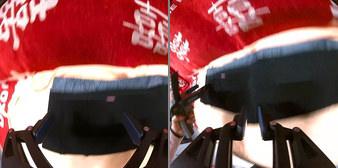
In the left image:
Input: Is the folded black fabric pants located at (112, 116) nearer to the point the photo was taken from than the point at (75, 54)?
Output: yes
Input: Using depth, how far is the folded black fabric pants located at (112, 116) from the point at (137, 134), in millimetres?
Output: 100 mm
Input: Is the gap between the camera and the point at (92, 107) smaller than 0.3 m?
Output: yes
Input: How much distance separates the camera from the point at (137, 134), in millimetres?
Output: 51 mm
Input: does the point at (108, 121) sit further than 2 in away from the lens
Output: yes
